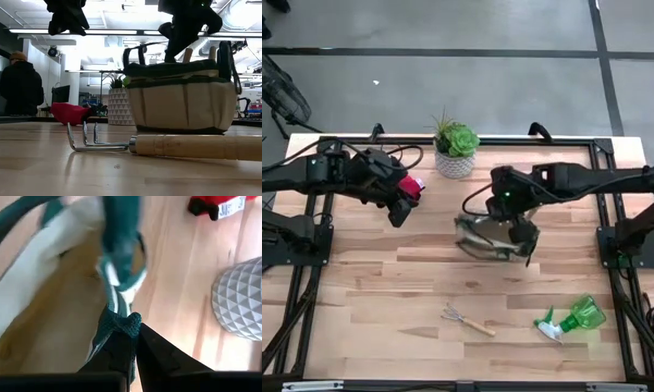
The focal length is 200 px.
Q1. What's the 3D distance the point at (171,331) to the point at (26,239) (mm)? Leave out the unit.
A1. 245

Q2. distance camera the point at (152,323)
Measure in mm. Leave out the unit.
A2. 300

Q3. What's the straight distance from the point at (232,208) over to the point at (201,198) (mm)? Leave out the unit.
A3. 47

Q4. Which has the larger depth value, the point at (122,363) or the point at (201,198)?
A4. point at (201,198)

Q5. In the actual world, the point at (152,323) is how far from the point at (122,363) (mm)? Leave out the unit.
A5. 242

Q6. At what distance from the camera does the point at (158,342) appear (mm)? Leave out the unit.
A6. 80

